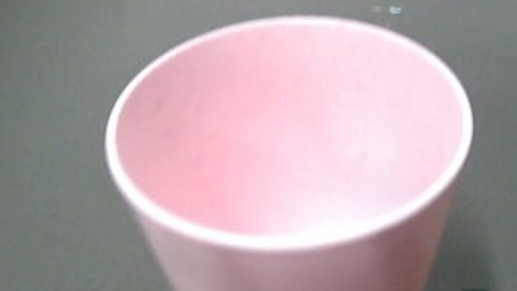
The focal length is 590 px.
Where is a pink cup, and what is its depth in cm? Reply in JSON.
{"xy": [291, 203], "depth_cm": 18.2}
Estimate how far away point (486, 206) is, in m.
0.21
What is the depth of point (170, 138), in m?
0.14
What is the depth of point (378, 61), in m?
0.15
